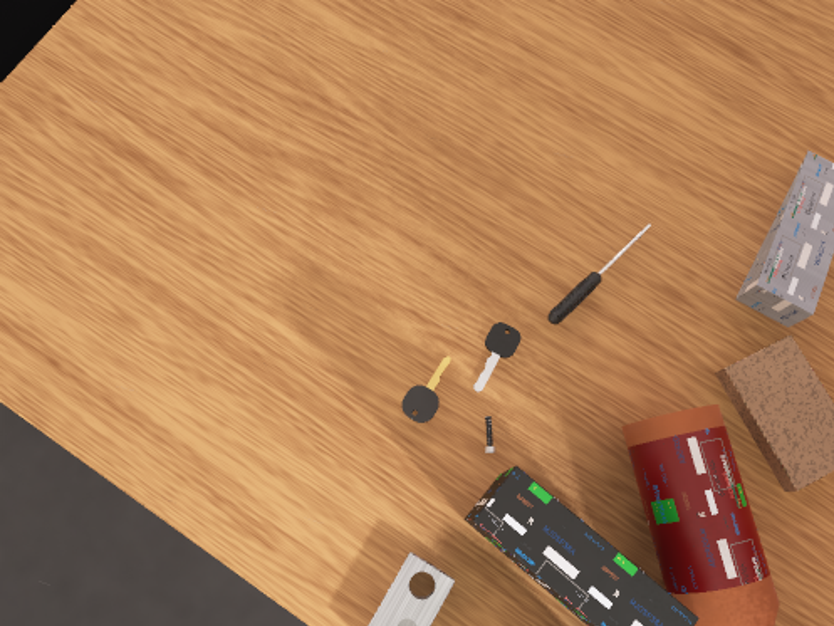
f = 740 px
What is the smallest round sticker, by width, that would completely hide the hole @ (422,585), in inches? 0.7
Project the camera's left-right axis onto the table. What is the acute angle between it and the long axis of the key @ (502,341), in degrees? 61
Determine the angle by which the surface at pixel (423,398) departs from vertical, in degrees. 89
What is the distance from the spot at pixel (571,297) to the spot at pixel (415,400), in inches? 5.6
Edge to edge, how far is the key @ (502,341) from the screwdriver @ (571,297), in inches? 1.0
